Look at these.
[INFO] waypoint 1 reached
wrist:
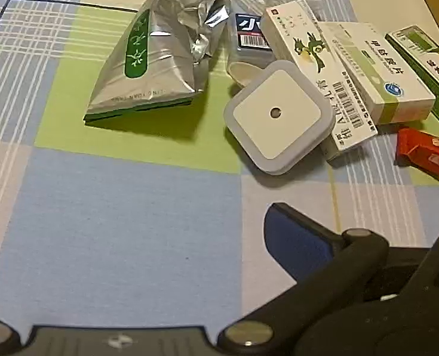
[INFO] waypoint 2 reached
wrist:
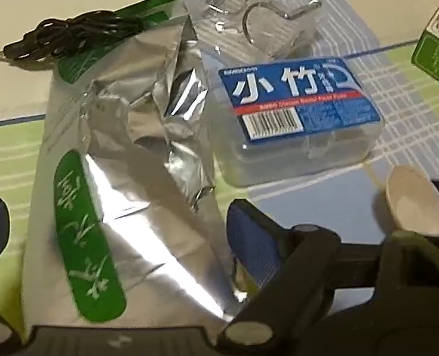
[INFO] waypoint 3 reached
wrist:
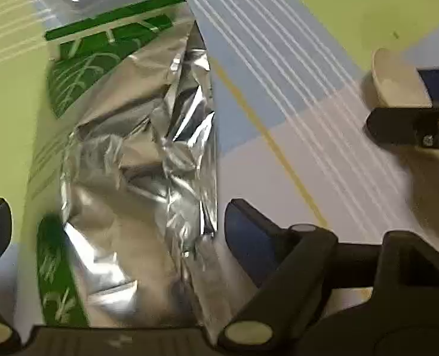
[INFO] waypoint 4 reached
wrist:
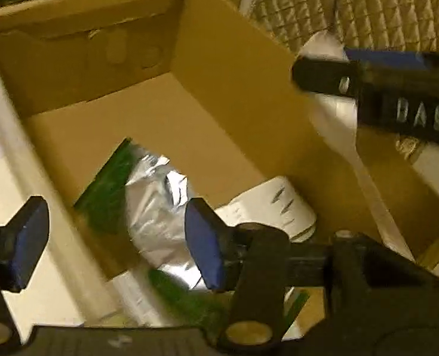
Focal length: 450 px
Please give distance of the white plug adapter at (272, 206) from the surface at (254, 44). About 13.4 cm
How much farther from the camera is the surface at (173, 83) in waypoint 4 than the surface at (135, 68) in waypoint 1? 16.7 cm
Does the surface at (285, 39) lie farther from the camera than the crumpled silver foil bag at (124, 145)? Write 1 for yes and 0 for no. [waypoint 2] 1
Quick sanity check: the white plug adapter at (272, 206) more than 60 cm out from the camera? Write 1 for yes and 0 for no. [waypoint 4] 0
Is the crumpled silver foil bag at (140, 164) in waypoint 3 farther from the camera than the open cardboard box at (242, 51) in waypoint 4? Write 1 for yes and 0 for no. 0
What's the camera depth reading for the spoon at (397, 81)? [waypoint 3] About 21.7 cm
